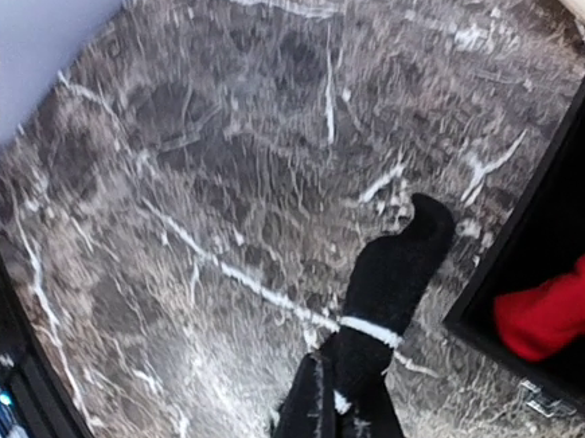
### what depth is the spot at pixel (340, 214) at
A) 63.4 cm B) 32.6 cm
B

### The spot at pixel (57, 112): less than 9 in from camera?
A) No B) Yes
A

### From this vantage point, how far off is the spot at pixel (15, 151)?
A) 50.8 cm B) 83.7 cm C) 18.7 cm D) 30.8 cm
A

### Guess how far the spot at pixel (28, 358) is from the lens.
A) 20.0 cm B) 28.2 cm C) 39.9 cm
C

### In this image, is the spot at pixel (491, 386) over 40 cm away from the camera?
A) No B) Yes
A

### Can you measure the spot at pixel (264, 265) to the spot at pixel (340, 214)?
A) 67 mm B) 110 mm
A

